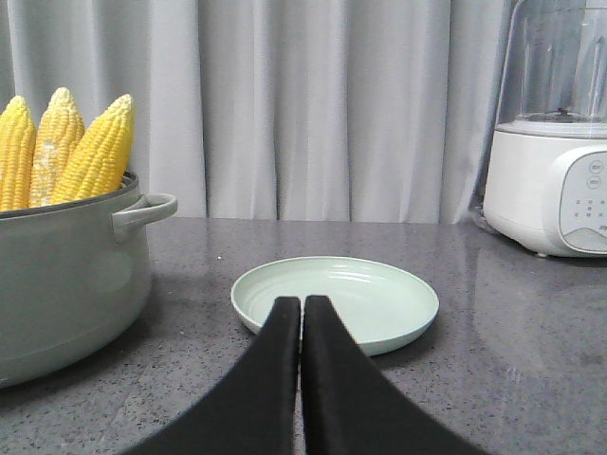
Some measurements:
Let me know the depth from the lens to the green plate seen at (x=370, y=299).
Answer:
It's 48.8cm away.
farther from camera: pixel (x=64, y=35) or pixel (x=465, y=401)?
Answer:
Pixel (x=64, y=35) is more distant.
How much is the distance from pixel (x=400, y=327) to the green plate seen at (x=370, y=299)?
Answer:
Somewhere around 6.9cm.
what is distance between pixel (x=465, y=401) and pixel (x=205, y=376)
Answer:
It's about 19.6cm.
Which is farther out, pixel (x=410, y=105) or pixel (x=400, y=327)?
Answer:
Pixel (x=410, y=105), I'd say.
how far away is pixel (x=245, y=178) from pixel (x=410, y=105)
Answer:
Looks like 30.6cm.
